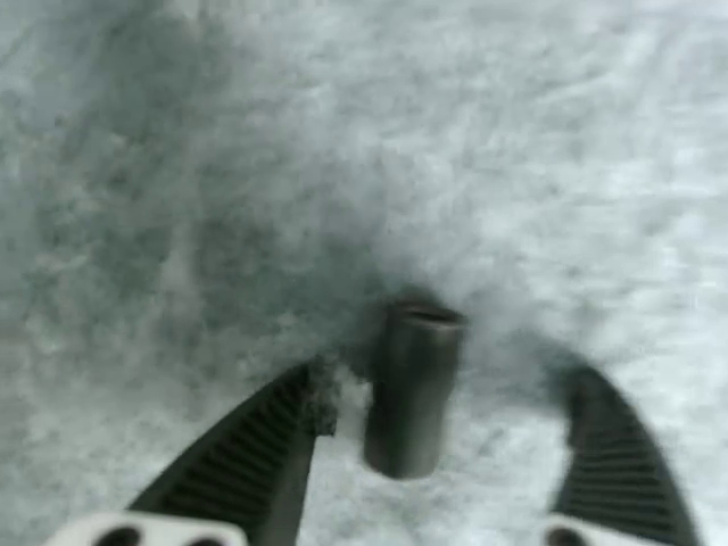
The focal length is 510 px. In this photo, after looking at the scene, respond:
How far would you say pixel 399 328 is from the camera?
0.330ft

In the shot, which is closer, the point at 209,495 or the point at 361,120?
the point at 209,495

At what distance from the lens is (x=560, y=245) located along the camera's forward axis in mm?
106

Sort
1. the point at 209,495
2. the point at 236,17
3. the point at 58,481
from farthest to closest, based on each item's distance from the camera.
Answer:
the point at 58,481 → the point at 236,17 → the point at 209,495

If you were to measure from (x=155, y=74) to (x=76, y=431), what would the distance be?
83mm

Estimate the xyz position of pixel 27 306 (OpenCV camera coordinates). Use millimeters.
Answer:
(-77, 7, 114)

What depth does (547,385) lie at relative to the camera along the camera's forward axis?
112 mm

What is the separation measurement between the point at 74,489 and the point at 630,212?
14.1cm

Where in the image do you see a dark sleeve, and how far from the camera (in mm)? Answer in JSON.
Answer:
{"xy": [412, 388], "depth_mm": 101}

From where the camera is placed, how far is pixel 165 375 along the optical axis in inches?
4.56

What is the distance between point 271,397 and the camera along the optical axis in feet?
0.33

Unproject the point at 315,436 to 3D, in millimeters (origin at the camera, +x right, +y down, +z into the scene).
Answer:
(-14, 36, 114)

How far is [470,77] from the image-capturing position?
0.328 ft

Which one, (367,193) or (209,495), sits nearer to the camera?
(209,495)

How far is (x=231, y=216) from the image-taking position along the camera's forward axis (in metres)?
0.11

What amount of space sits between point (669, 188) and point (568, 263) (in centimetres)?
2.4

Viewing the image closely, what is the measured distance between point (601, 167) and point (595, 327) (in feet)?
0.11

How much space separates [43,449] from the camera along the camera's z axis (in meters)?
0.12
